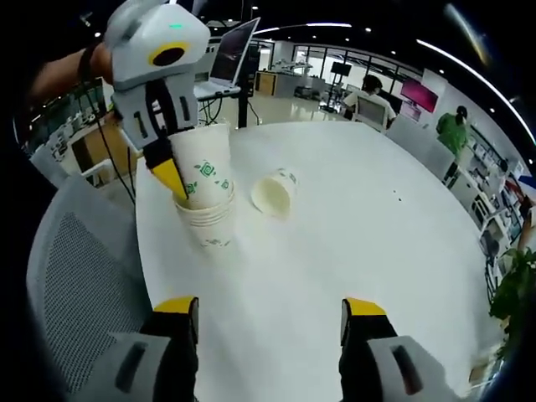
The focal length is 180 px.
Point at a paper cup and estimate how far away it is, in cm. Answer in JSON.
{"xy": [274, 192], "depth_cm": 29.1}
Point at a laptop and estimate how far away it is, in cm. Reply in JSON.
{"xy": [220, 84], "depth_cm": 44.8}
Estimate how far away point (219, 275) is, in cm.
22.9
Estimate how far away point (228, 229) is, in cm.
22.5
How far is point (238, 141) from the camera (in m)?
0.492
